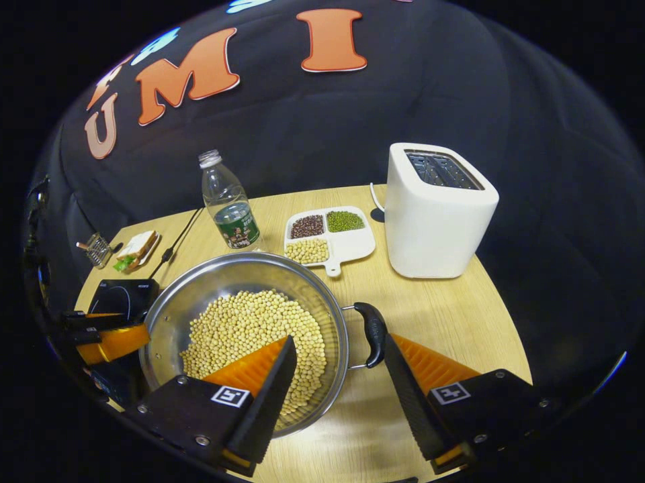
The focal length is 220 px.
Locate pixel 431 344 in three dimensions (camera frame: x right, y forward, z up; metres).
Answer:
(0.135, 0.221, -0.141)

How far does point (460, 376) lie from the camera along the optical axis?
0.070 metres

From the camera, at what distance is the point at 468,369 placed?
0.073 m

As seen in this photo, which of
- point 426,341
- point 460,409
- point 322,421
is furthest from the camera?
point 426,341

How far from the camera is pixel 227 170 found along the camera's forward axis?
25.3 cm

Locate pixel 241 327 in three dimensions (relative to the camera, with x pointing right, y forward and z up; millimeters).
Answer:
(-107, 254, -123)

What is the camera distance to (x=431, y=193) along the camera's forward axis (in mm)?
214

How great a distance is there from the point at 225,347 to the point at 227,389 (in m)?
0.205

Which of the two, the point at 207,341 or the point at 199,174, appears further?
the point at 199,174

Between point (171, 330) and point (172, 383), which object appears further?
point (171, 330)

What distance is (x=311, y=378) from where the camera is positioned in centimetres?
19.0

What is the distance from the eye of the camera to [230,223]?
28.1cm

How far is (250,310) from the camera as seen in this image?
27.3 centimetres

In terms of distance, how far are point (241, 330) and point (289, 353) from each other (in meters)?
0.162

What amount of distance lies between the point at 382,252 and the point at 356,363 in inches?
8.25

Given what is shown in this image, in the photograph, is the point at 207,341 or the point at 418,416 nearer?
the point at 418,416

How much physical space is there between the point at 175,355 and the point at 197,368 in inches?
1.60

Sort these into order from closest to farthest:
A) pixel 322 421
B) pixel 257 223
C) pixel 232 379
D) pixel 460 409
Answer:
pixel 460 409
pixel 232 379
pixel 322 421
pixel 257 223

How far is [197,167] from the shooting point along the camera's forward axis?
57.3cm

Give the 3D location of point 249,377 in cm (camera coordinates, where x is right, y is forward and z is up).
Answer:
(-3.8, 8.5, -7.5)

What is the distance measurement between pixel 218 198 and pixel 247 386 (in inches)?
9.61

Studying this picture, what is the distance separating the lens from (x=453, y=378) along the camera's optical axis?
0.070 metres

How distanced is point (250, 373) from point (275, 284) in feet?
0.654
